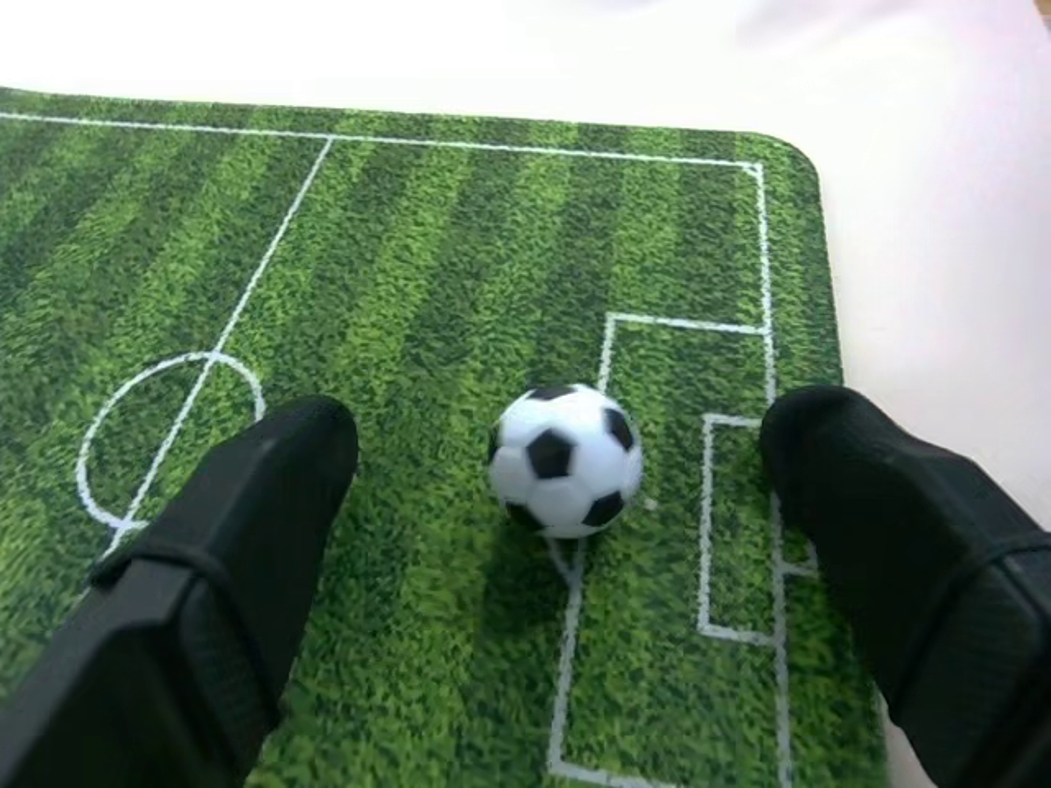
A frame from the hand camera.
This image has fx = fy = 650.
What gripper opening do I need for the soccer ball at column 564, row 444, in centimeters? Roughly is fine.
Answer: 2
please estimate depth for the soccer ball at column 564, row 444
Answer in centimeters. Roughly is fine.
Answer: 9
